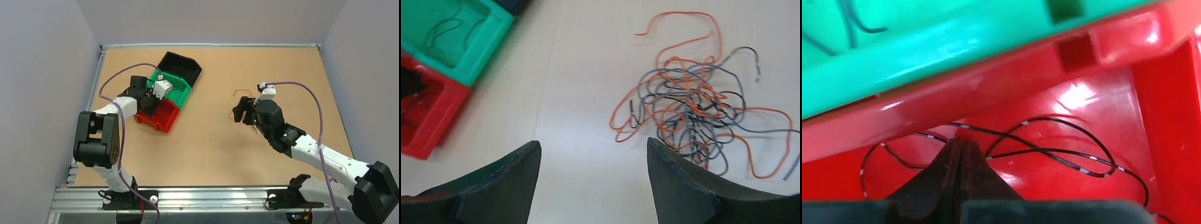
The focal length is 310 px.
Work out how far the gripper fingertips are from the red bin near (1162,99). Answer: Close to 8.8 centimetres.
